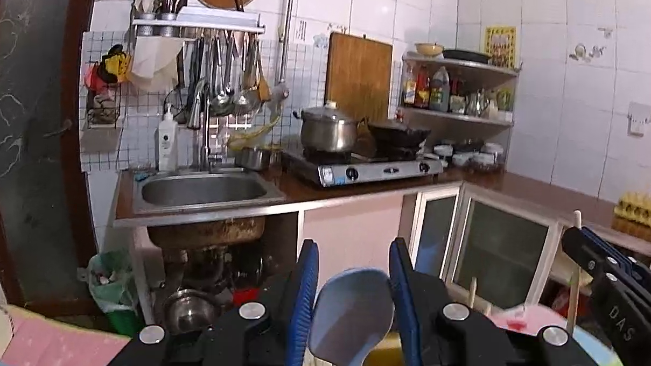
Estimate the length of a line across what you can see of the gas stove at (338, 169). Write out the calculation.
Actual size ≈ 67.3 cm
Edges: (284, 166), (427, 176)
Size in pixels = √((427 - 284)² + (176 - 166)²) = 143 px
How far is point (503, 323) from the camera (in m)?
0.50
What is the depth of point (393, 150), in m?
1.57
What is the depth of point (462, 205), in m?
1.63
